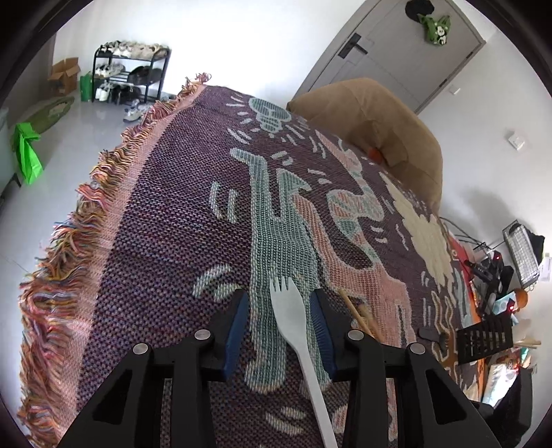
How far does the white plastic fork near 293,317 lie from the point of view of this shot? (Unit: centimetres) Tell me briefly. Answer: The white plastic fork near 293,317 has a depth from the camera of 13.8 cm.
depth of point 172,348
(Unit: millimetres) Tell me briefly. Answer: The z-distance from the camera to point 172,348 is 70 mm.
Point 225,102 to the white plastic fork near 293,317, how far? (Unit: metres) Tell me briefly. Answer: The straight-line distance between point 225,102 and the white plastic fork near 293,317 is 0.278 m.
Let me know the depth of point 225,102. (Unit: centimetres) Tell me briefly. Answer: Along the camera's viewing axis, point 225,102 is 24.4 cm out.
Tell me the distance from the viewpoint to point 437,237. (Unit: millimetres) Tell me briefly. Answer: Seen from the camera, point 437,237 lies at a depth of 391 mm.
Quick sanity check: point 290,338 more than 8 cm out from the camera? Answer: Yep.
